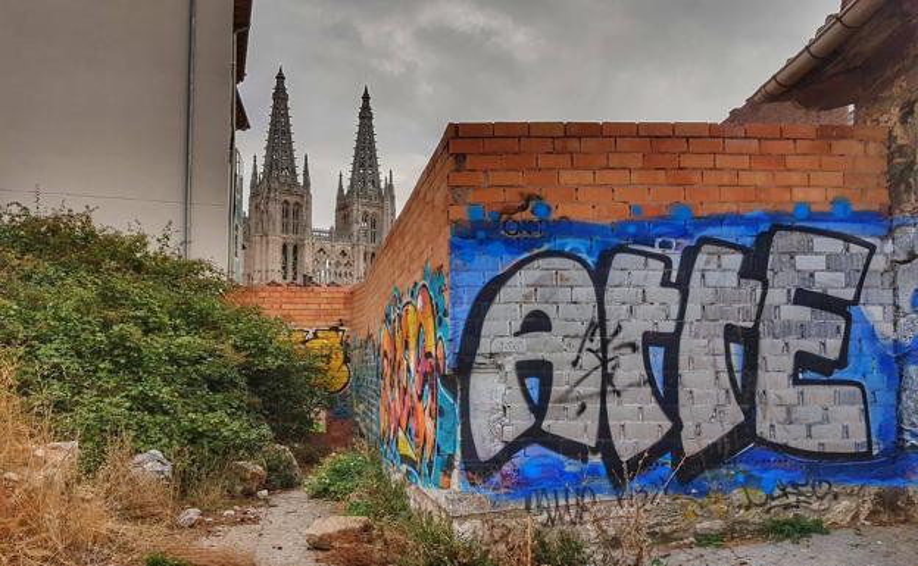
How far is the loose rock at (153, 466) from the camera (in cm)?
619.9
